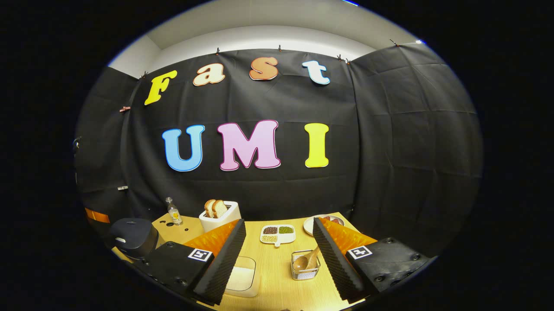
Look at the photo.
How far away from the viewer does the surface at (271,260) sit? 387 mm
Judging from the image, how far is the surface at (209,217) from the surface at (379,198)? 1044 mm
Let me know the depth of the surface at (379,198). 751 mm
Estimate how far the surface at (268,176) lies from the surface at (271,260) in the physical scene. 532 mm
